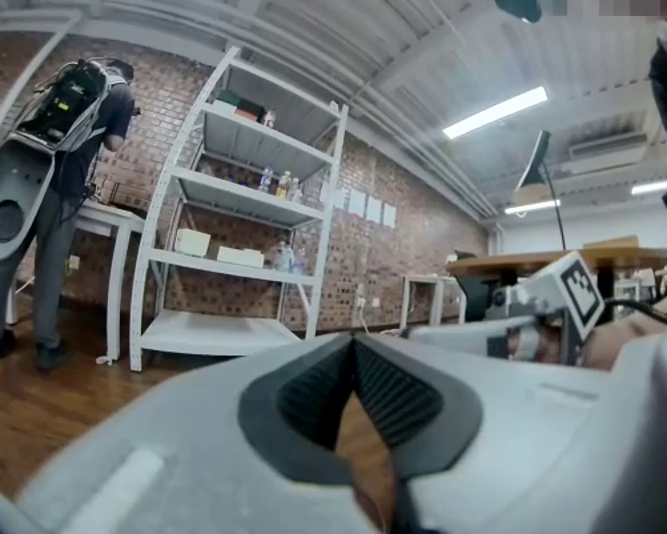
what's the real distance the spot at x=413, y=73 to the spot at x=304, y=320 Approximately 2.64 metres.
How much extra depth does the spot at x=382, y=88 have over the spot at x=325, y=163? Approximately 0.28 metres.
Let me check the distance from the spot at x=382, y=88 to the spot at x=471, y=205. Approximately 3.62 metres.
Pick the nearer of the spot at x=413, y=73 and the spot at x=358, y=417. The spot at x=358, y=417.
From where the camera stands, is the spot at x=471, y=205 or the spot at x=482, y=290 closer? The spot at x=482, y=290.
